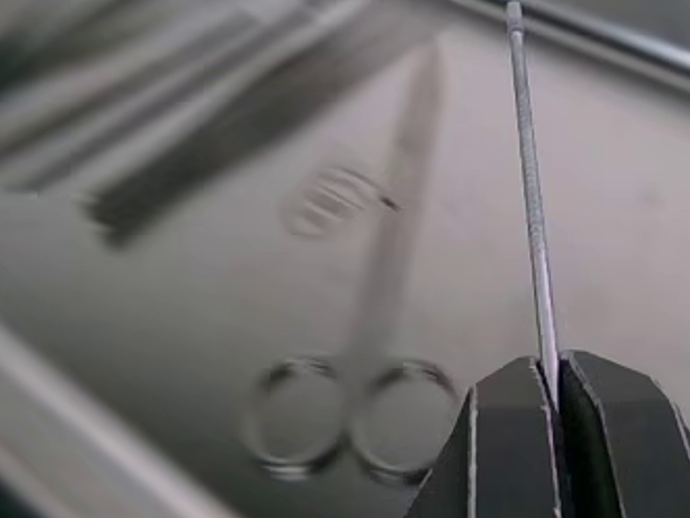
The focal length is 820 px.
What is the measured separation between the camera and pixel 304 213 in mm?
202

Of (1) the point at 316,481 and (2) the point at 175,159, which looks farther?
(2) the point at 175,159

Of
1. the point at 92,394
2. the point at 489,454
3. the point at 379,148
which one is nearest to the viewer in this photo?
the point at 489,454

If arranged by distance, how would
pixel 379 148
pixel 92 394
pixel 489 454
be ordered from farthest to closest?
pixel 379 148 → pixel 92 394 → pixel 489 454

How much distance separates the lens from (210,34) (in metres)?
0.257

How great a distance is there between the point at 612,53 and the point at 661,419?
166 millimetres

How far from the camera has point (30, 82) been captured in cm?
25.7

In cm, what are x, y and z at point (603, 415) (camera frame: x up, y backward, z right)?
(-1.4, -7.1, 2.3)

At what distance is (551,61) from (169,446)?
0.444 ft

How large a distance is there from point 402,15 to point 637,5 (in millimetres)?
68

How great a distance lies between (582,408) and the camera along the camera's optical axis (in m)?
0.076

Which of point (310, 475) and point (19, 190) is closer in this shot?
point (310, 475)

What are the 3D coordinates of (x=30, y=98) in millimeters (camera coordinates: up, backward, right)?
(45, -252, -88)

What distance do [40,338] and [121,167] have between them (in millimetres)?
53

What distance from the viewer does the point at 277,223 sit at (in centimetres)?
20.2

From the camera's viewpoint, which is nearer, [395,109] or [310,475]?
[310,475]

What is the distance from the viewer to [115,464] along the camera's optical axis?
0.169 metres

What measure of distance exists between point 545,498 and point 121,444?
0.415 feet

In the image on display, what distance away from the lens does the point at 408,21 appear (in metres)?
0.241

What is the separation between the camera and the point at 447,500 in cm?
6.6

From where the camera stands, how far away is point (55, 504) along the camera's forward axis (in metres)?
0.165

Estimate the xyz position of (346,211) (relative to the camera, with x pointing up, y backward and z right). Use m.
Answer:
(0.011, -0.199, 0.001)

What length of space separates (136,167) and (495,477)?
0.179 metres
